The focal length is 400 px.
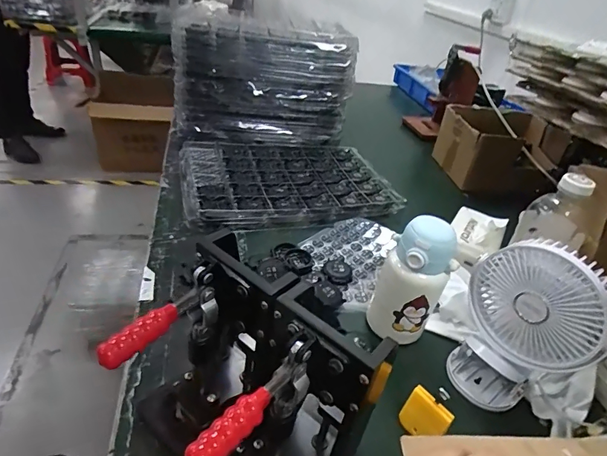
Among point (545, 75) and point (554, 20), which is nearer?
point (545, 75)

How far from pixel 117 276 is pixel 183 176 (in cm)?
68.7

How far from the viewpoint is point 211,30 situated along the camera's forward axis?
39.55 inches

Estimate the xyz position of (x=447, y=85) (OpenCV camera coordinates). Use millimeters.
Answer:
(458, -454, 1290)

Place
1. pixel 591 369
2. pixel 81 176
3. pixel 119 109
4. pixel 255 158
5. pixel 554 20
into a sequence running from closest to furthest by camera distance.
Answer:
pixel 591 369 < pixel 255 158 < pixel 554 20 < pixel 119 109 < pixel 81 176

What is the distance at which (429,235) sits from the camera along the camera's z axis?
499 millimetres

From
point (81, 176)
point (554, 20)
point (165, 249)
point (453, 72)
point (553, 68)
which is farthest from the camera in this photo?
point (81, 176)

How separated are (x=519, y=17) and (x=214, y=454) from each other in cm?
176.0

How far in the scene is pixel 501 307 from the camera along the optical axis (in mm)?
510

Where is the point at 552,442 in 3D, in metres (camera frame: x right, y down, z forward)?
(0.195, 0.168, 0.317)

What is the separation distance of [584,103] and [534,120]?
0.506 metres

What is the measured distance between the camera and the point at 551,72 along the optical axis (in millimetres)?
775

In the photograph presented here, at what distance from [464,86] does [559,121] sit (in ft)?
1.976

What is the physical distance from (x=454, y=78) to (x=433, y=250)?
0.977m

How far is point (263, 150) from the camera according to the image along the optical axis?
3.246 feet

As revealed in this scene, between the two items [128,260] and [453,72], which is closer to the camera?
[453,72]

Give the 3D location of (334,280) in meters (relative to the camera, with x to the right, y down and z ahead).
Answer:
(0.050, 0.084, 0.645)

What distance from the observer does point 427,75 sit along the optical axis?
1788 mm

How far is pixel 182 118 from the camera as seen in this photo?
104.1cm

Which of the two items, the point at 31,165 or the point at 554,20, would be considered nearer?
the point at 554,20

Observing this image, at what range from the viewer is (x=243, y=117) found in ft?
3.448

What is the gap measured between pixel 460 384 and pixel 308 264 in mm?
282

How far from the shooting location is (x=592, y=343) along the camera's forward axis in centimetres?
44.5
